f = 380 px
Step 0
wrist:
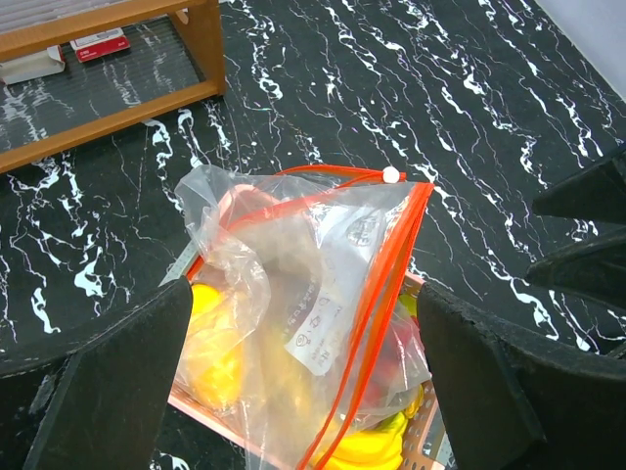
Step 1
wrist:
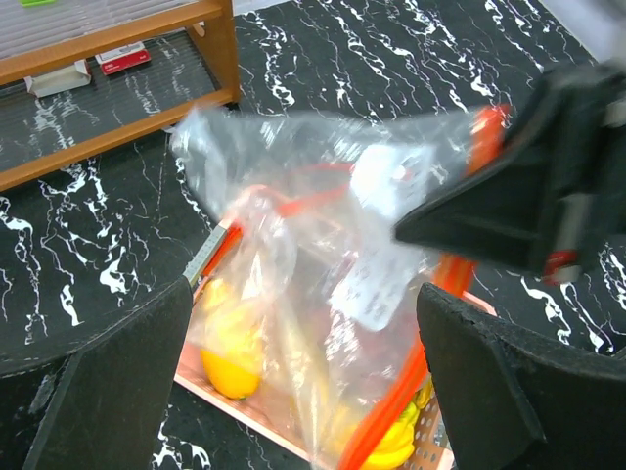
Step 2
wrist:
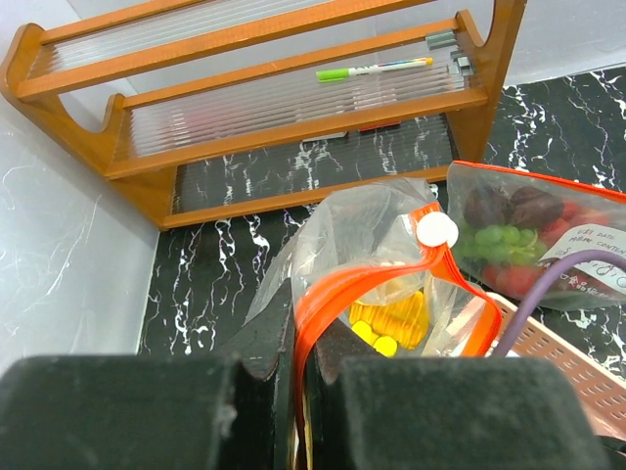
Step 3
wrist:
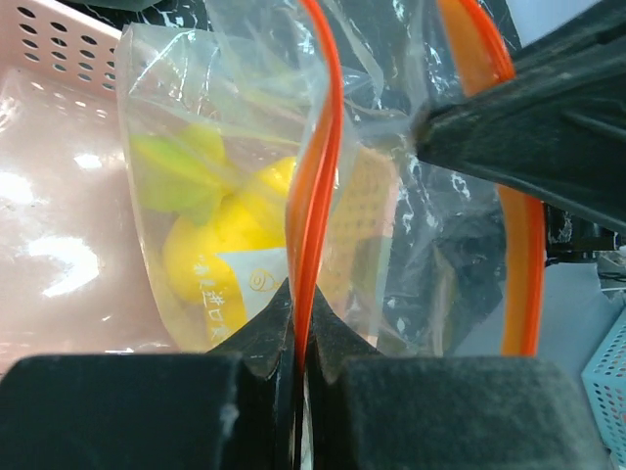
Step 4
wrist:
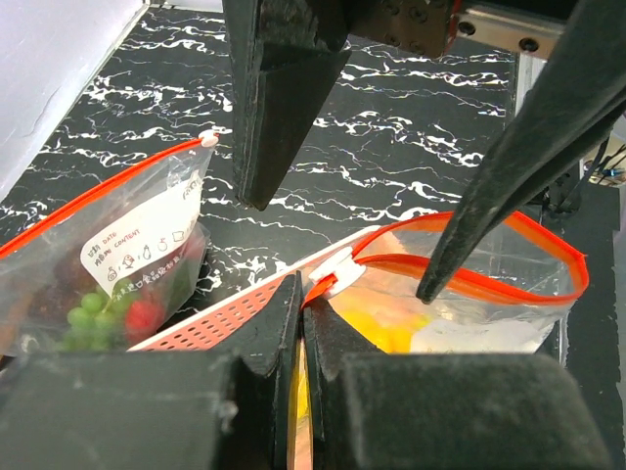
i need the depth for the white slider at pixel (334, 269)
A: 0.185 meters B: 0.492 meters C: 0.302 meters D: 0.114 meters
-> D
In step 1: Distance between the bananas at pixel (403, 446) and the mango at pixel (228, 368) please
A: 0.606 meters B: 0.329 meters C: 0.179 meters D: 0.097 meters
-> C
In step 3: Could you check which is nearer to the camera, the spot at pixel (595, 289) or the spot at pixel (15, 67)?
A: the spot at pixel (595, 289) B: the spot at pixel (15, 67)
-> B
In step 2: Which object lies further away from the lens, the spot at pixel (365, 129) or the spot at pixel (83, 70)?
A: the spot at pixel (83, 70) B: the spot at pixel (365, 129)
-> B
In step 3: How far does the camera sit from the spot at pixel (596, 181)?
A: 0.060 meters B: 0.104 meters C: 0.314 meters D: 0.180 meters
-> B
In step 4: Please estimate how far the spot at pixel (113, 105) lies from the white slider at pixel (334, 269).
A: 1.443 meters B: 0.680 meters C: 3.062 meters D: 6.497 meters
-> B
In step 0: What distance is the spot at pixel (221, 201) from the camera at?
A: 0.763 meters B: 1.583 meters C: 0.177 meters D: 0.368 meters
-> D
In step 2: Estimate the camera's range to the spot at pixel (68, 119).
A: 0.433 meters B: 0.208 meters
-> A
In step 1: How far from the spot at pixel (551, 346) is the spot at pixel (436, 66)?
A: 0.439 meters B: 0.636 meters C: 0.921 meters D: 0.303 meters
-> B
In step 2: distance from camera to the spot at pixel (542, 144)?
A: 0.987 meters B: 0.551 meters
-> B
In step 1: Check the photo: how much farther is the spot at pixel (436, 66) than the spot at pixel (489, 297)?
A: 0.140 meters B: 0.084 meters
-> A
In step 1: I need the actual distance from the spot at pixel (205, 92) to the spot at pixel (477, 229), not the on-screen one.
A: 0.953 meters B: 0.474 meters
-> B
